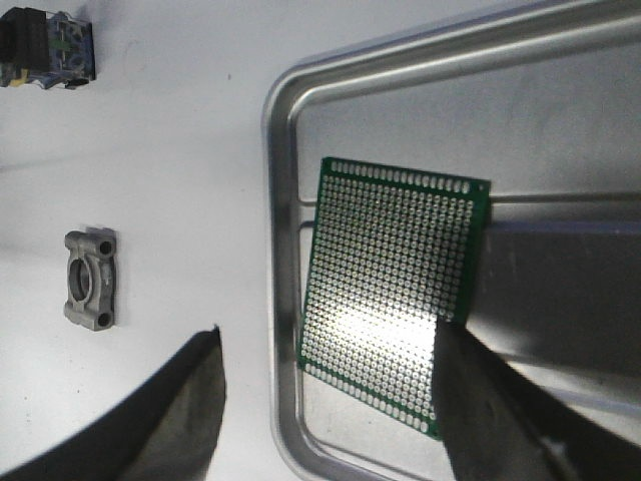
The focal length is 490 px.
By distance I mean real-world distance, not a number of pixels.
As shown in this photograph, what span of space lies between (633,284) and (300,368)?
11.4cm

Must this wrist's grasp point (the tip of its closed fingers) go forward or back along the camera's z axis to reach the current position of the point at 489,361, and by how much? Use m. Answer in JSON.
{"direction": "back", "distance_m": 0.024}

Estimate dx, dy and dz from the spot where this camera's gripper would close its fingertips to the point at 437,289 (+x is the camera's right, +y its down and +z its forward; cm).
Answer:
(3.3, -1.4, 3.3)

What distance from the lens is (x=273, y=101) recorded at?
178 millimetres

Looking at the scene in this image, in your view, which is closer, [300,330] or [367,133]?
[367,133]

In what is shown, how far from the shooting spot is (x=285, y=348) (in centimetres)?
18.8

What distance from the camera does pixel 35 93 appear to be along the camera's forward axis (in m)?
0.333

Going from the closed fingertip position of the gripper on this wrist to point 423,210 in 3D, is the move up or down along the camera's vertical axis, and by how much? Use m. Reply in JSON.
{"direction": "up", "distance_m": 0.037}

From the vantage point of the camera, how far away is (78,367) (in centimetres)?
31.4

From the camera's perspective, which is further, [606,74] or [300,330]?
[300,330]

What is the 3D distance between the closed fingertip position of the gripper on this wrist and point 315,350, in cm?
6.6

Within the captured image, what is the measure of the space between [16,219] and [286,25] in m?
0.286

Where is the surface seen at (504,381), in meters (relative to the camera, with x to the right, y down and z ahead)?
(0.032, 0.026, 0.086)

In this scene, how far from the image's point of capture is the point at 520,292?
13.4cm

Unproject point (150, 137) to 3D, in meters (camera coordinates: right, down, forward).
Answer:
(-0.084, -0.046, 0.249)

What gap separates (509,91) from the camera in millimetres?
134

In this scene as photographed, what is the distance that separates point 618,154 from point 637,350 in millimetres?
46

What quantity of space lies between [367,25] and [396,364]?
11.1 cm

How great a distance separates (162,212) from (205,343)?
0.506ft

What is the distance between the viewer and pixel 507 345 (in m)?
0.137

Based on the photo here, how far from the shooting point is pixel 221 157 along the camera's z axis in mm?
215

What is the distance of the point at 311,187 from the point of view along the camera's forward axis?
0.179m

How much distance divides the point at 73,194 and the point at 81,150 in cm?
2.9

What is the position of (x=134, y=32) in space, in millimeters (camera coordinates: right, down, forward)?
(-93, -99, 252)

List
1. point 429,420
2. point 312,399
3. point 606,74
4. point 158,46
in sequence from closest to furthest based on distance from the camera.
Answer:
point 606,74, point 429,420, point 312,399, point 158,46

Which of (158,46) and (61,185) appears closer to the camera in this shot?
(158,46)

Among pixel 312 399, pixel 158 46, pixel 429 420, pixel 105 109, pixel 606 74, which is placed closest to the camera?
pixel 606 74
